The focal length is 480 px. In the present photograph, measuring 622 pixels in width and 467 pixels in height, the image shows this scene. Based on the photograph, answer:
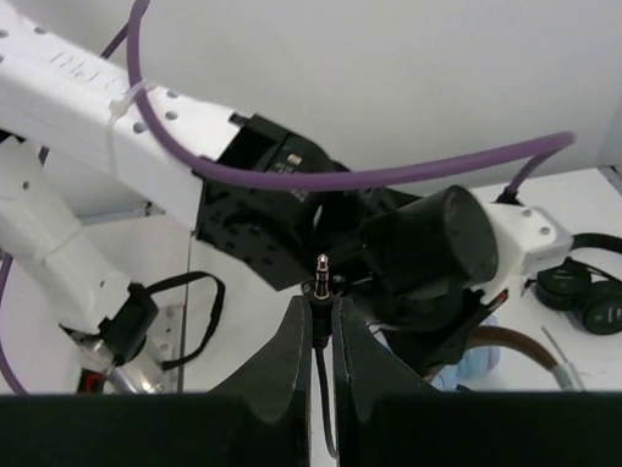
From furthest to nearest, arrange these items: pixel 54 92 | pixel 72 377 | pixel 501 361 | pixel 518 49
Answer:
pixel 518 49 → pixel 72 377 → pixel 501 361 → pixel 54 92

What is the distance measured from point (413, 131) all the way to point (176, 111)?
2.037 ft

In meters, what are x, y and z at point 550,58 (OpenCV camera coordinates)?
(0.392, -0.287, 0.767)

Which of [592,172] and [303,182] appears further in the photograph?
[592,172]

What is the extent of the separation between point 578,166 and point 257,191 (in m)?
0.883

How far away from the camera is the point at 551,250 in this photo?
1.005 feet

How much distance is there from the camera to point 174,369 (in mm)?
616

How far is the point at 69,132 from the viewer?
28.0 cm

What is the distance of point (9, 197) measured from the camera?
37.3 cm

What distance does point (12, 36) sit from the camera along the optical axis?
0.279 metres

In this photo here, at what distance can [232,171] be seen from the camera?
0.248 metres

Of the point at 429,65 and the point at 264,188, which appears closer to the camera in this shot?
the point at 264,188

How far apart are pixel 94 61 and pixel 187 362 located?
43.3 cm

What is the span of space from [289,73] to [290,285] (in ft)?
1.726

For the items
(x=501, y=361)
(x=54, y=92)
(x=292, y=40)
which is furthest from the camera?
(x=292, y=40)

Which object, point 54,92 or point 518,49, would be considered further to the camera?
point 518,49

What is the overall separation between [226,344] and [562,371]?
0.414m

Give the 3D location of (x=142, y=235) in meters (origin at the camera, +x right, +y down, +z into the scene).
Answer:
(-0.274, 0.003, 0.794)

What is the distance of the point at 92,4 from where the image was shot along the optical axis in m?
0.644

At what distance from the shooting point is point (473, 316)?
34.0 centimetres

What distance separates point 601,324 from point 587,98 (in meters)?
0.457

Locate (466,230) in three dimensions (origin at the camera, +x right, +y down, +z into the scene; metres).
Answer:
(0.084, -0.002, 0.255)

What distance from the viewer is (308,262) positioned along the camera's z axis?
0.278m
